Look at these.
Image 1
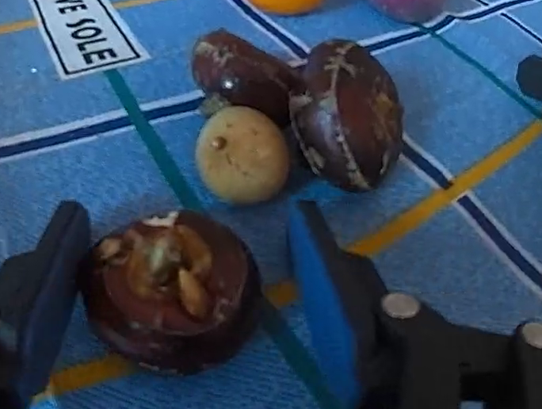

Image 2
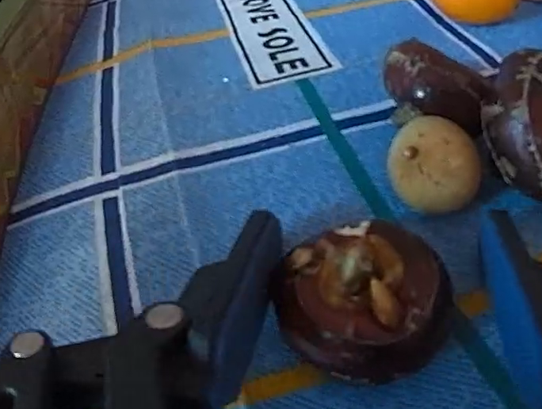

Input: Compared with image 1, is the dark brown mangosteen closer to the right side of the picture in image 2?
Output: yes
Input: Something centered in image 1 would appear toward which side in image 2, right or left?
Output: right
